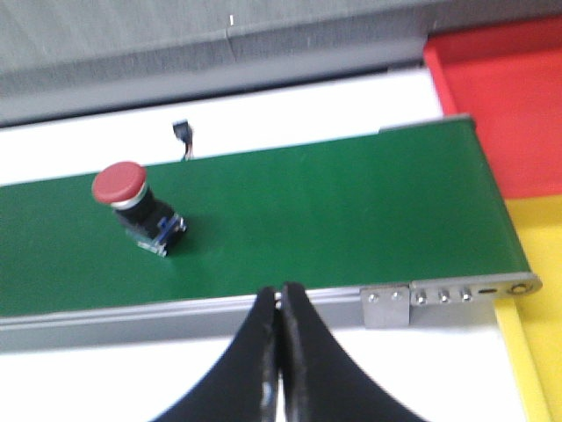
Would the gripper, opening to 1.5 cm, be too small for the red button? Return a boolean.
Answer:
true
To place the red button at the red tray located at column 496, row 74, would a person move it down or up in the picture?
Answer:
up
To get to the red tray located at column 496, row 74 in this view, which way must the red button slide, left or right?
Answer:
right
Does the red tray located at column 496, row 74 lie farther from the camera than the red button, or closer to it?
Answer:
farther
